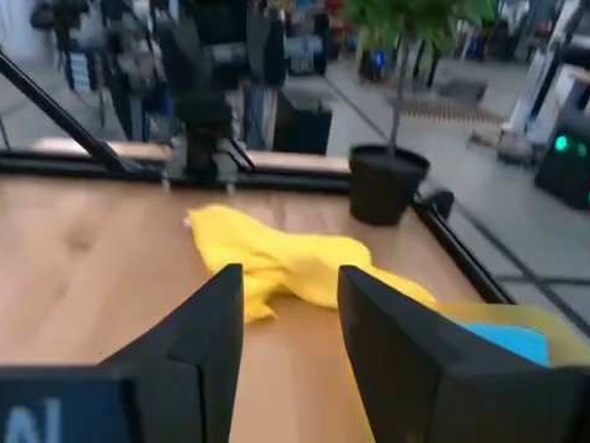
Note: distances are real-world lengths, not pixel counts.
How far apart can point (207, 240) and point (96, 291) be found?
14.4 centimetres

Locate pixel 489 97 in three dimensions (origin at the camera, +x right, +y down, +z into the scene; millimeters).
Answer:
(2386, -1523, 5132)

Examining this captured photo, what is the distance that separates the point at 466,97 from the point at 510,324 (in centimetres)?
533.2

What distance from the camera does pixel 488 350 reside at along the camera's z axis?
0.065m

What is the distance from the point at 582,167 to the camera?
302.6 cm

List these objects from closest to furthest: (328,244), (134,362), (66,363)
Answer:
(134,362) < (66,363) < (328,244)

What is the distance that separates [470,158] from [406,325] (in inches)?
160.50

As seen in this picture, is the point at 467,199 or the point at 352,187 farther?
the point at 467,199

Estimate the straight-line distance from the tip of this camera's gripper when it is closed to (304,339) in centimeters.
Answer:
30.5

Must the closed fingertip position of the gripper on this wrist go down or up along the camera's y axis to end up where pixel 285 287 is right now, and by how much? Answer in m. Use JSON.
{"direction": "down", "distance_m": 0.054}

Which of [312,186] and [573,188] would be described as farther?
[573,188]

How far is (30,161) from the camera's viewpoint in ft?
2.127

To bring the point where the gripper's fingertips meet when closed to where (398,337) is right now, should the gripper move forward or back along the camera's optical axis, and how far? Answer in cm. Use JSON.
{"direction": "back", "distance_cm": 3.8}

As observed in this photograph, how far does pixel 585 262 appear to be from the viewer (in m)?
2.427

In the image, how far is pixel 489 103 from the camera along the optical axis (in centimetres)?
495.8

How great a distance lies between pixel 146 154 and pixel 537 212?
2.988 meters

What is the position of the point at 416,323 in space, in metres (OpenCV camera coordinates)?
(0.022, 0.018, 0.074)

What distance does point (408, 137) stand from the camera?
4003 mm

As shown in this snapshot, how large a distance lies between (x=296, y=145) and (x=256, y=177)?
1661 mm

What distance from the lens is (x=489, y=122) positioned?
14.821ft

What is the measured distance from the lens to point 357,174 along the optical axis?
2.010 feet

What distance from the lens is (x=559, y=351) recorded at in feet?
1.189

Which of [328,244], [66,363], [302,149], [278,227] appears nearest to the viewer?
[66,363]

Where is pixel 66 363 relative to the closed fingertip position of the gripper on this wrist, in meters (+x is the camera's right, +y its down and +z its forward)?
(-0.201, 0.106, 0.223)

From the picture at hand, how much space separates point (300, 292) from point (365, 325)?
1.167 ft

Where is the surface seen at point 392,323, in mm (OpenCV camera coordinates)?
(17, 18, 74)

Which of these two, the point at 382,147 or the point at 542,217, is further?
the point at 542,217
